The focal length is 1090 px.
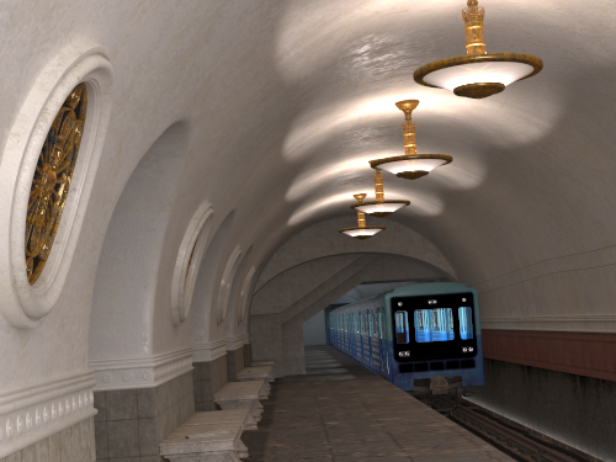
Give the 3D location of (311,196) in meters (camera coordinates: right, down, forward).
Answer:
(0.06, -0.65, 20.60)

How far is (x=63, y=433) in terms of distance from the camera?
17.7 ft

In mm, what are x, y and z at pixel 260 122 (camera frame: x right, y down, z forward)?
(-448, -1031, 10440)

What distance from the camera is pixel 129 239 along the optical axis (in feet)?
28.9

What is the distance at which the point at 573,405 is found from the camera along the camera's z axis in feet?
58.7

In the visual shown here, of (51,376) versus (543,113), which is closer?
(51,376)

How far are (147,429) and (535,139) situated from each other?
703cm

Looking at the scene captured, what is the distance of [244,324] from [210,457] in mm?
17916

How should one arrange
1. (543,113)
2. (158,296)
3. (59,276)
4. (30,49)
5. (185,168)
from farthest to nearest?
1. (543,113)
2. (158,296)
3. (185,168)
4. (59,276)
5. (30,49)

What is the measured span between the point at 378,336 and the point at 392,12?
18.8m

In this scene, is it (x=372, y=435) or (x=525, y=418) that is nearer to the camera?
(x=372, y=435)

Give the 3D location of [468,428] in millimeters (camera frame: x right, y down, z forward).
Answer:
(3457, 4236, 23305)

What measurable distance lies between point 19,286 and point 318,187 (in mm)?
15594

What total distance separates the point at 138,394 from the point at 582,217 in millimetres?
8079

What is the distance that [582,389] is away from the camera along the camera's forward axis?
1729cm

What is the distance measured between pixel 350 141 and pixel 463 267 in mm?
11109

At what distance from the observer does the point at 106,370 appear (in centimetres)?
888

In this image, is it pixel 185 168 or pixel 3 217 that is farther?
pixel 185 168

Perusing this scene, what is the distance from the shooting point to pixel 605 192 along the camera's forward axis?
13.4m

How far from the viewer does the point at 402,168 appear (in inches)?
514

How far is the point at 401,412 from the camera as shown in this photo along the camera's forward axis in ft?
52.5

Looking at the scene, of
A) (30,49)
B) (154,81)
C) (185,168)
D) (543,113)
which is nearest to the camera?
(30,49)

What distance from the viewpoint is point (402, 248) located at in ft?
90.6
